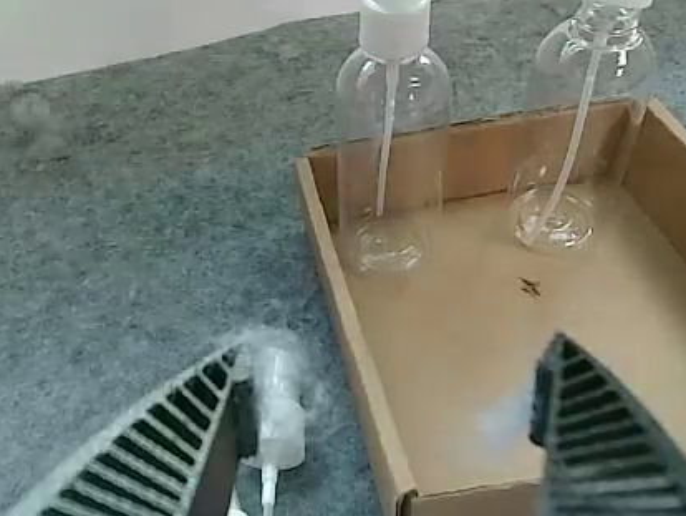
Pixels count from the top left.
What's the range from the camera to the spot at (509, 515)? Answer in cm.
22.5 centimetres
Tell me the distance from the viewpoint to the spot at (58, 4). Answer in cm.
39.3 centimetres
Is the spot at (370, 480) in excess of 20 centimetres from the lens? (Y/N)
Y
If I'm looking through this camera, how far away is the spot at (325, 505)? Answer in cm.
24.6 centimetres
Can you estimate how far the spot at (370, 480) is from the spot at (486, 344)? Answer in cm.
7.0 centimetres
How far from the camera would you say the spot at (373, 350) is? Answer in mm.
285 millimetres
